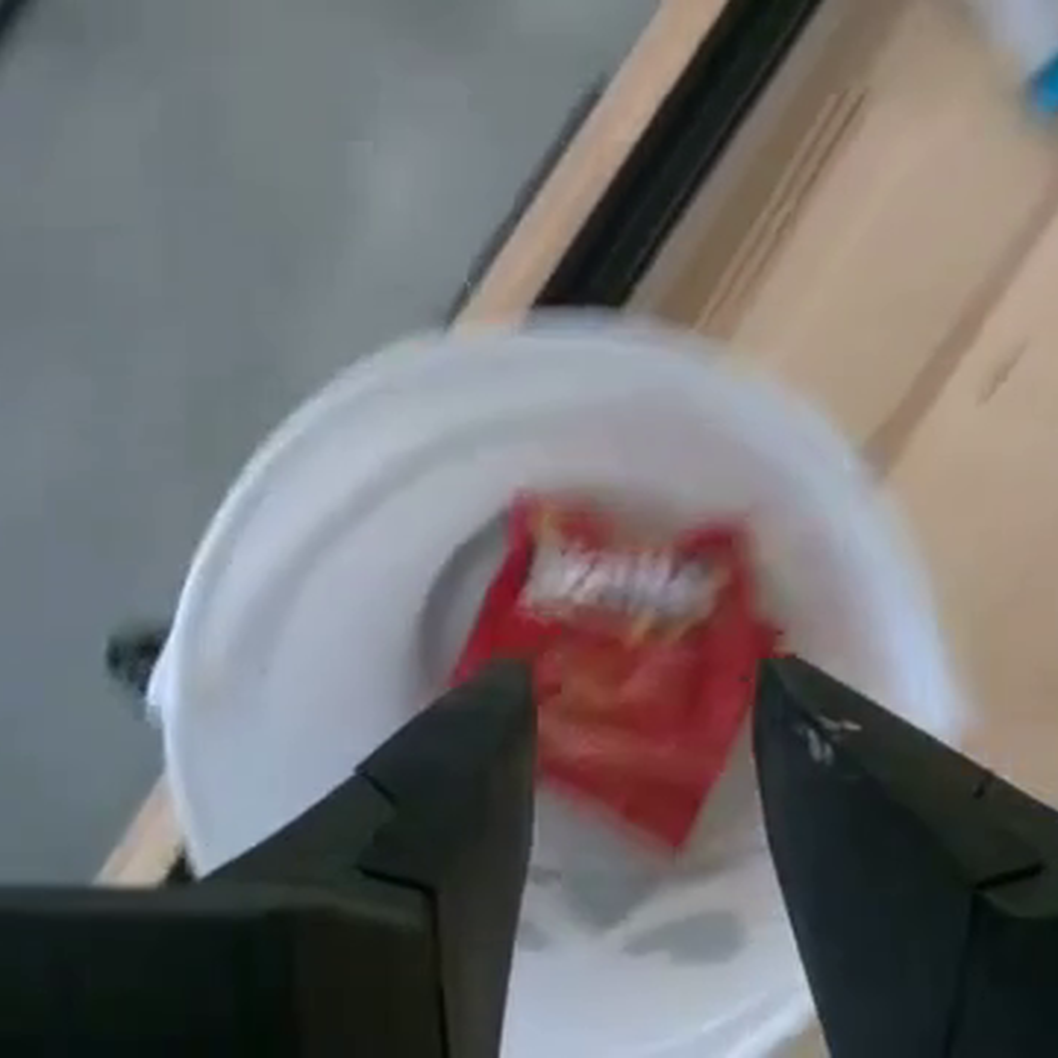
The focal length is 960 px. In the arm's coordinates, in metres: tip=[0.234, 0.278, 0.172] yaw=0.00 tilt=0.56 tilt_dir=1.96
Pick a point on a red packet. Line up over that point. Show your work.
Red packet: pixel (642, 636)
Spot straight below the gripper: (744, 697)
Offset right in the image: about -0.023 m
Offset up in the image: about 0.015 m
Image right, in the arm's axes = (cos(yaw), sin(yaw)) = (cos(0.00), sin(0.00)) = (1.000, 0.000)
Image up, in the arm's axes = (-sin(yaw), cos(yaw)) = (0.000, 1.000)
Move = offset right * image right + offset up * image up = -0.023 * (1.000, 0.000) + 0.015 * (0.000, 1.000) = (-0.023, 0.015) m
Target = tip + move = (0.234, 0.278) + (-0.023, 0.015) = (0.211, 0.293) m
Distance to move = sqrt((-0.023)^2 + 0.015^2) = 0.027 m
Lined up before the move (within 0.02 m)? 0.027 >= 0.02, so no
